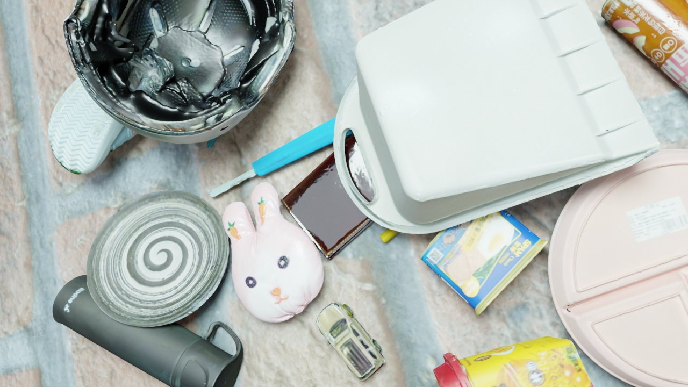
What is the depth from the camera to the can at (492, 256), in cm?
51.0
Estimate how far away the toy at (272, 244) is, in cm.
58.0
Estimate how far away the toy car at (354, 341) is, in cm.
55.0
